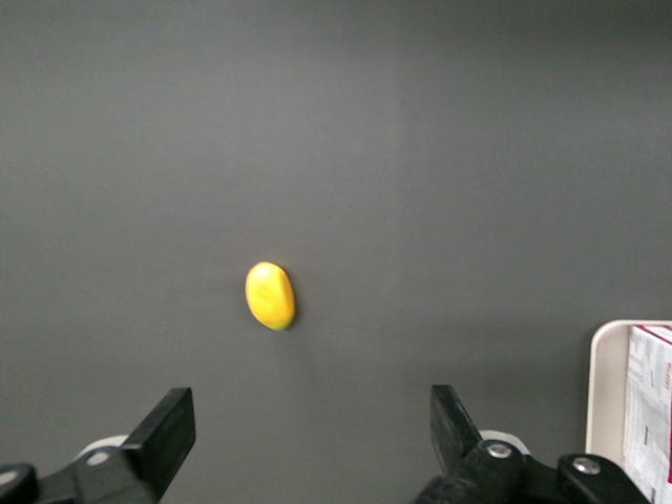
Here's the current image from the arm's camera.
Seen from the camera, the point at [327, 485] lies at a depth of 55.5 centimetres.
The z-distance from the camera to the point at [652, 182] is 46.2 centimetres.
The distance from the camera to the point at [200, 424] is 56.8 centimetres.
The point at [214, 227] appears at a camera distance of 53.0 centimetres.
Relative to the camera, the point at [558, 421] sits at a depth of 50.7 centimetres.
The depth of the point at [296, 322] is 53.2 centimetres.
